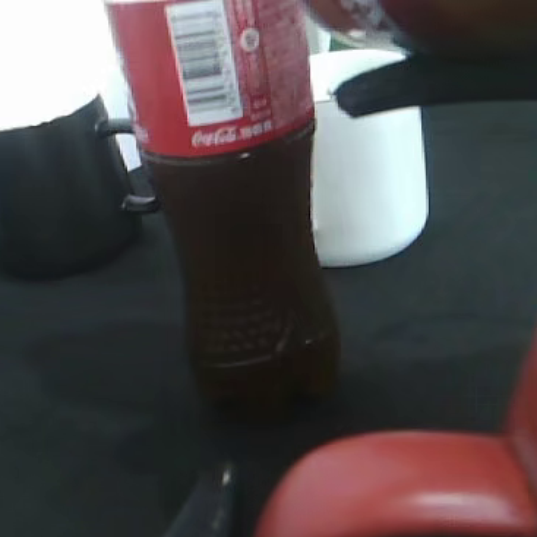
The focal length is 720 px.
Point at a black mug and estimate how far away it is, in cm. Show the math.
Position in the image: (50, 182)
Edge pixels: (43, 124), (86, 268)
Size in the image = sqrt((86 - 43)**2 + (268 - 124)**2) = 150 px
Actual size ~ 7.9 cm
Depth = focal length * actual size / size in the image = 720 * 7.9 / 150 = 37.9 cm
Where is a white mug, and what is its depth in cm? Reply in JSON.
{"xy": [369, 161], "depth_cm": 33.5}
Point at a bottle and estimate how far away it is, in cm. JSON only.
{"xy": [215, 69], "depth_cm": 19.9}
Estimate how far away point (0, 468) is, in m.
0.27
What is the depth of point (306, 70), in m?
0.22
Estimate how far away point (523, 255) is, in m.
0.34
